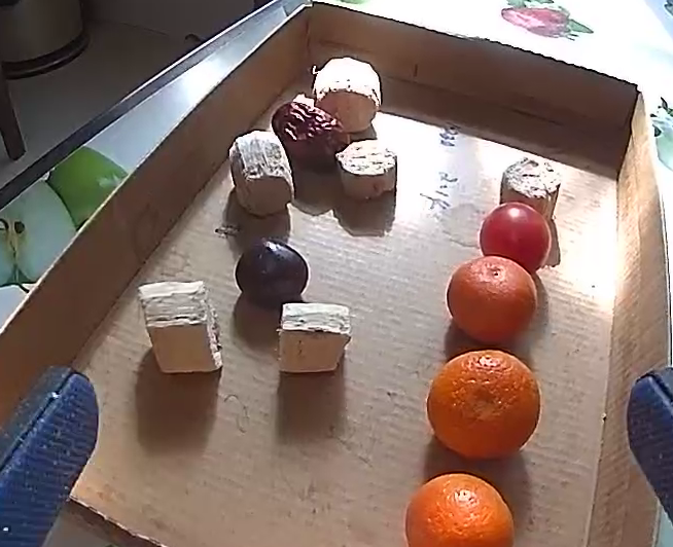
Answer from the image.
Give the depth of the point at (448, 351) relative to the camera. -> About 23.3 cm.
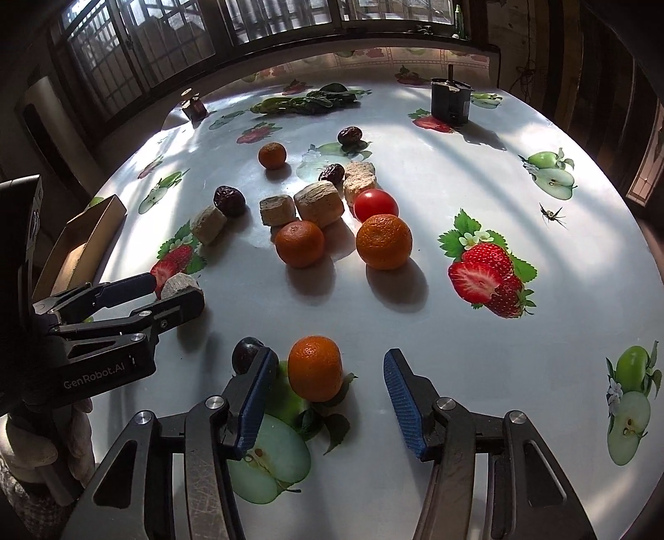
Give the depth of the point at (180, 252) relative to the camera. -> About 21.6 cm.
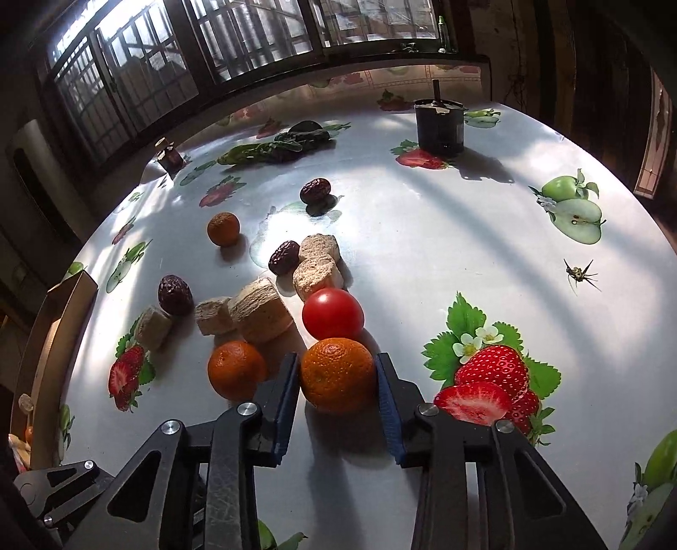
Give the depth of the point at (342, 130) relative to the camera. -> About 36.1 cm.
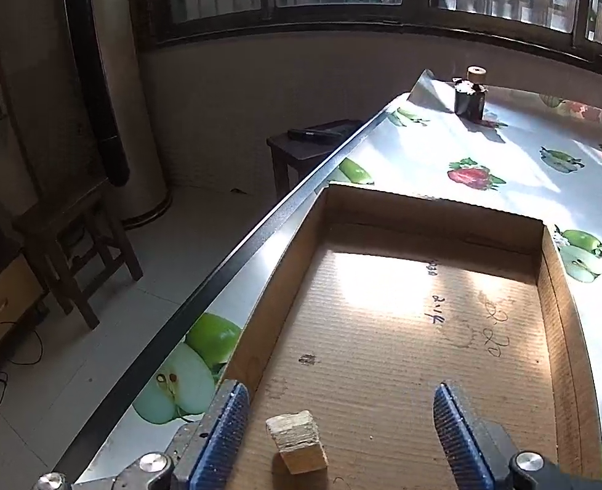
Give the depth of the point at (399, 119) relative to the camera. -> About 56.9 cm.
